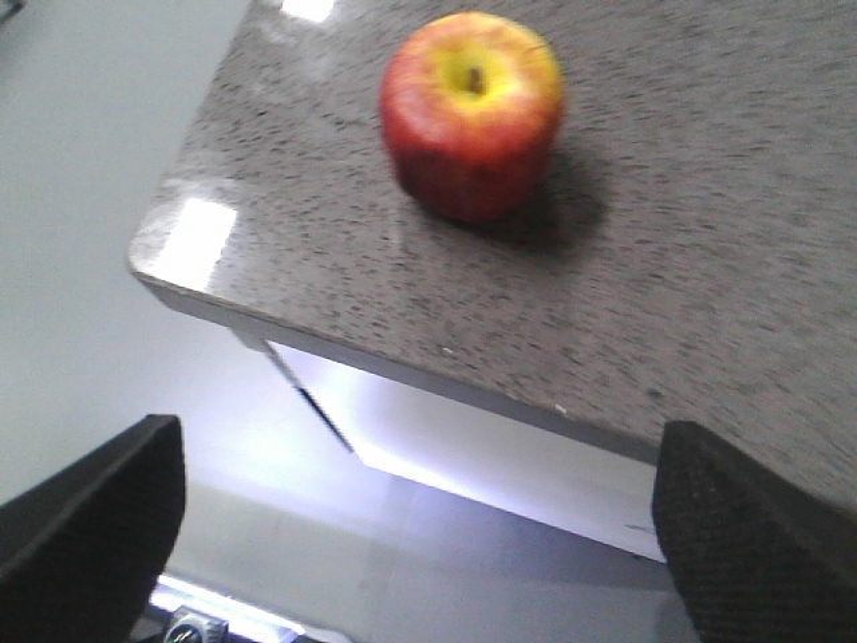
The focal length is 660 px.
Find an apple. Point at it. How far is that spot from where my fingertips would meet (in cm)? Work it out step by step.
Where the fingertips would meet: pixel (427, 464), depth ≈ 12.0 cm
Apple: pixel (472, 86), depth ≈ 23.4 cm
Forward = object depth - fingertip depth = 23.4 - 12.0 = 11.4 cm
Right of the fingertips ≈ 1.6 cm
Down from the fingertips ≈ -10.5 cm
Distance = sqrt(forward^2 + right^2 + down^2) = sqrt(11.4^2 + 1.6^2 + (-10.5)^2) = 15.6 cm
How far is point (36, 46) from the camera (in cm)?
127.1
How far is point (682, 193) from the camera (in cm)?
28.8
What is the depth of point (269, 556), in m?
0.93
